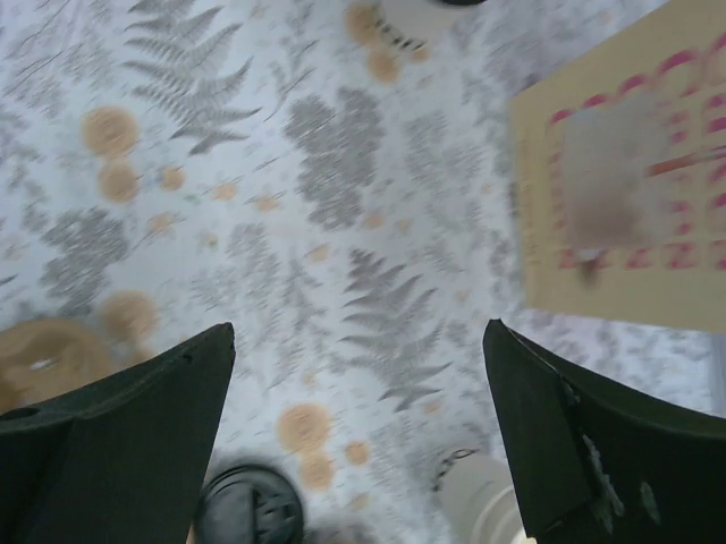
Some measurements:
- If someone at the camera is told to take the leftmost of the two, which do they pick, the white paper cup @ (472,484) or the black lid @ (251,504)?
- The black lid
- Suppose the black lid @ (251,504) was accidentally set down in the white paper cup @ (472,484)'s spot. To return it, should it go left or right in this view?
- Left
